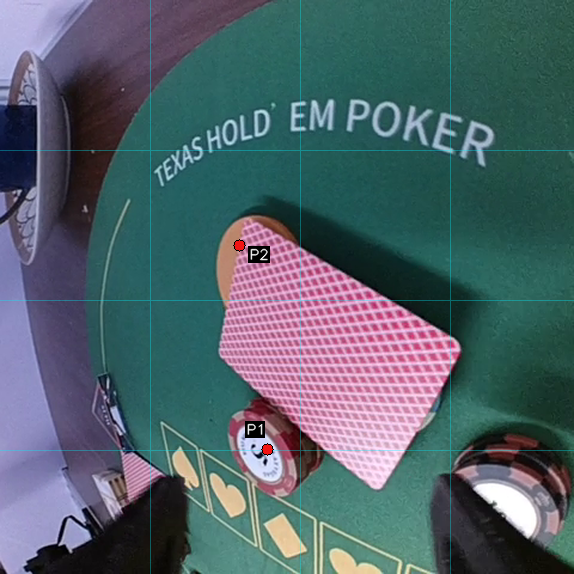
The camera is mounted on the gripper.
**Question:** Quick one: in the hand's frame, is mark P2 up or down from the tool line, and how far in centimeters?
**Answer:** 4 cm up

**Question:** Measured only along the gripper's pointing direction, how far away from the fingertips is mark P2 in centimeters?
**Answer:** ~8 cm

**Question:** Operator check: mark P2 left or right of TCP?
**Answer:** Left

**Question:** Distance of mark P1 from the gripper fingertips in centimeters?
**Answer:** ~6 cm

